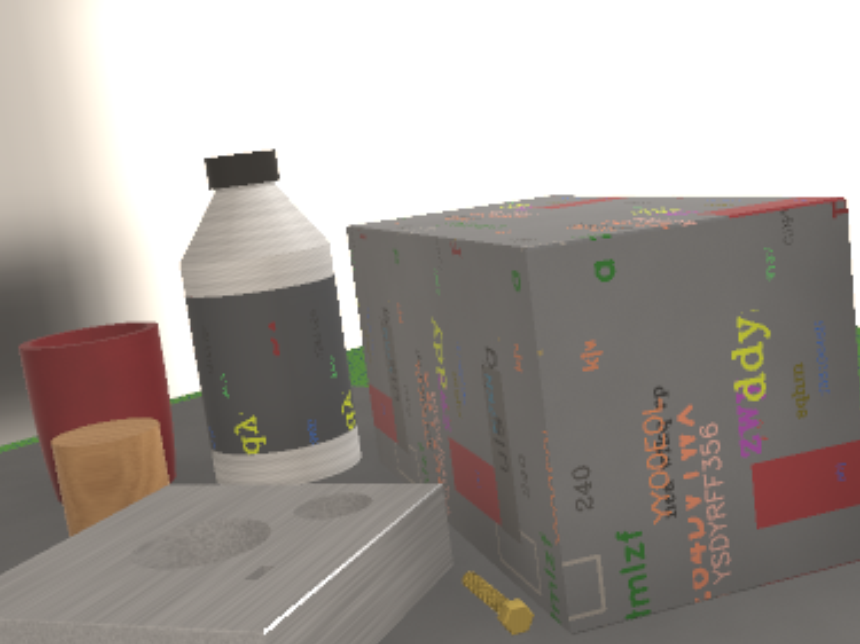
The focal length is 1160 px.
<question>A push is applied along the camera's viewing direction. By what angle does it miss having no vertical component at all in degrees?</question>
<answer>~8°</answer>
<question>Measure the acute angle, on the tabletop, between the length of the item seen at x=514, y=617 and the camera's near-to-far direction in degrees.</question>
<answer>~19°</answer>
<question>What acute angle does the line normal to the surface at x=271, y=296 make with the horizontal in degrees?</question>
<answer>~1°</answer>
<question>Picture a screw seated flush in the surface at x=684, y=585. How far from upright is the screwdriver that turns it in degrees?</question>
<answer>~90°</answer>
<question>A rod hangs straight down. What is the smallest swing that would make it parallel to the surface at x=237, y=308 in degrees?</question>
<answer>~0°</answer>
